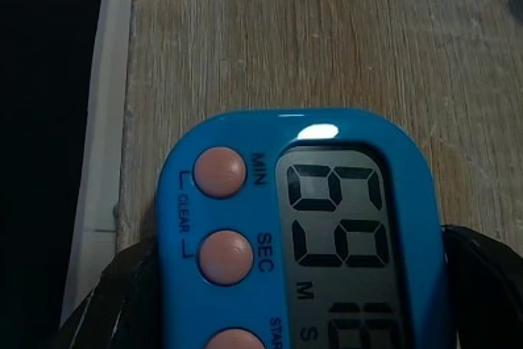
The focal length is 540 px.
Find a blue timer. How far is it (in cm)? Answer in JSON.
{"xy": [308, 329], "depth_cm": 9.2}
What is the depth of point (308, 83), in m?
0.147
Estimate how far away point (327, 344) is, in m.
0.091
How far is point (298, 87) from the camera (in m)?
0.145
